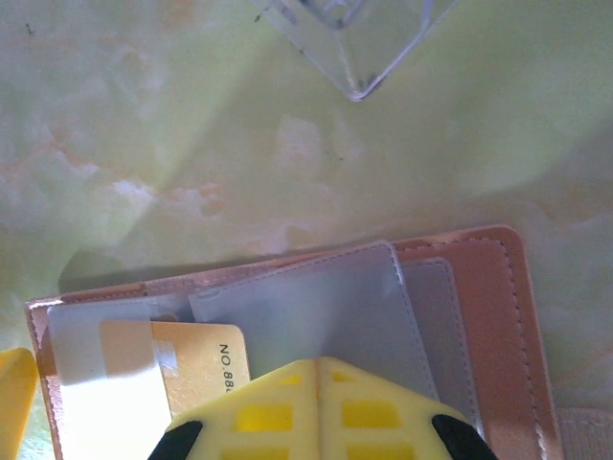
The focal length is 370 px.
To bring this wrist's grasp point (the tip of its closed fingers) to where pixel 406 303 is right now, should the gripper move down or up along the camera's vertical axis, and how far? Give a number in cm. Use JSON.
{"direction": "up", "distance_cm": 1.9}

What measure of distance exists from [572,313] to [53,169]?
16.2cm

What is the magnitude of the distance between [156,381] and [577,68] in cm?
13.8

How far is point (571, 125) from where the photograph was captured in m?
0.076

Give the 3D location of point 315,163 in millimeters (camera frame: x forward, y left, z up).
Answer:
(97, -2, 17)

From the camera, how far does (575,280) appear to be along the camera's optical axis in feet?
0.256

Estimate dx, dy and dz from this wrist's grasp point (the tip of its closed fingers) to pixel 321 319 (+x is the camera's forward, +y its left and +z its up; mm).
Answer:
(5, -1, 13)

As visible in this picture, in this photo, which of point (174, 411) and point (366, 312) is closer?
point (366, 312)

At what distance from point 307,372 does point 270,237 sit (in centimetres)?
3.8

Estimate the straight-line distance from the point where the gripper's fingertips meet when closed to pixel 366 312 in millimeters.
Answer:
20

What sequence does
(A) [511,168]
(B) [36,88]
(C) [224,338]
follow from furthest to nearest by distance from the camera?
(B) [36,88] > (C) [224,338] > (A) [511,168]

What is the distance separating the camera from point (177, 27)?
0.357ft

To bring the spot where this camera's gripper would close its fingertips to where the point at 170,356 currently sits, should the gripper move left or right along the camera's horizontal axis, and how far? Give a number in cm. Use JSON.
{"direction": "left", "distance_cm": 4.5}

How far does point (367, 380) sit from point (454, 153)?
0.054 m

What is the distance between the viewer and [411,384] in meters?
0.091

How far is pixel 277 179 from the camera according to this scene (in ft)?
0.332

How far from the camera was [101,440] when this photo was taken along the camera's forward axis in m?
0.131

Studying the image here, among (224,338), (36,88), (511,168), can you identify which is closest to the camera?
(511,168)

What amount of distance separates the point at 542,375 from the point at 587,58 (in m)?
0.067

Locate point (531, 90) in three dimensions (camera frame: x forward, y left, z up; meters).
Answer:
(0.078, -0.047, 0.030)

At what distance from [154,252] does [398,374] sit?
8.1 centimetres

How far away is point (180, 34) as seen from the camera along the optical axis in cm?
10.9

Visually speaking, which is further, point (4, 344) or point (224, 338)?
point (4, 344)

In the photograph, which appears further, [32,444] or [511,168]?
[32,444]

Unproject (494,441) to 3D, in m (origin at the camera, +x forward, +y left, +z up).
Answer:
(0.086, -0.043, -0.049)

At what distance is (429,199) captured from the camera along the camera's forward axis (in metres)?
0.088

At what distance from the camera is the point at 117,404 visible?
0.409 feet
